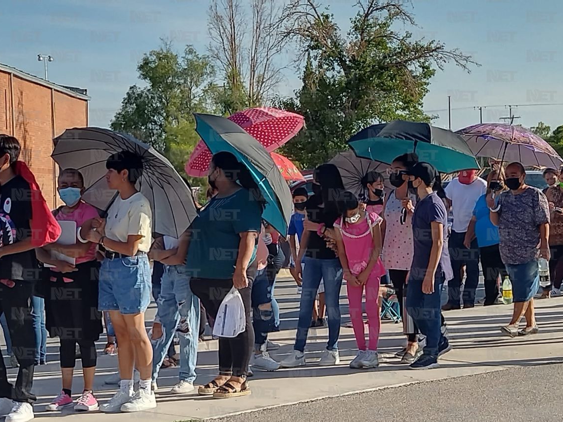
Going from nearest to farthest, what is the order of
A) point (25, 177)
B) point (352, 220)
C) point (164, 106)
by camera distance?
point (25, 177) → point (352, 220) → point (164, 106)

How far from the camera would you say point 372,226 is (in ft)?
23.5

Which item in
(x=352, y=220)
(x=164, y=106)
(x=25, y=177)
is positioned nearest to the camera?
(x=25, y=177)

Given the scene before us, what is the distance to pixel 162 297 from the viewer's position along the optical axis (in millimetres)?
6505

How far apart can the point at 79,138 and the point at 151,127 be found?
120 ft

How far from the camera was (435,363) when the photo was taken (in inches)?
281

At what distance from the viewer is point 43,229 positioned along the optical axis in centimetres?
526

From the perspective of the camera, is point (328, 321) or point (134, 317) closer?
point (134, 317)

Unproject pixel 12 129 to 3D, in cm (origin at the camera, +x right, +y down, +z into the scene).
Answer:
(-964, -293, 2641)

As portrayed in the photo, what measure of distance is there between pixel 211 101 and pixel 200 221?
3194 centimetres

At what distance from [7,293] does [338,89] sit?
14881 millimetres

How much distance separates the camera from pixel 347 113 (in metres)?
19.4

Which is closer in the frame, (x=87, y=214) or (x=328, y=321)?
(x=87, y=214)

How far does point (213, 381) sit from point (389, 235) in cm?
261

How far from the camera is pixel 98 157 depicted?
6173 millimetres

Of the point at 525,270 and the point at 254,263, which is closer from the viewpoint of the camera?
the point at 254,263

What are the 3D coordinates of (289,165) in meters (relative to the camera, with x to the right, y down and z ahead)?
(0.10, -0.59, 9.60)

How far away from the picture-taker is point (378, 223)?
283 inches

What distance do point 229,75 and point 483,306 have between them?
1692 cm

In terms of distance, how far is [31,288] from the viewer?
5520mm

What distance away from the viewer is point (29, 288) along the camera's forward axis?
216 inches

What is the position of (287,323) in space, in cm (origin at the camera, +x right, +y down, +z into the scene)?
(8, 154, 1009)

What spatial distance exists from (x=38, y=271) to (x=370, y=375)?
312 cm
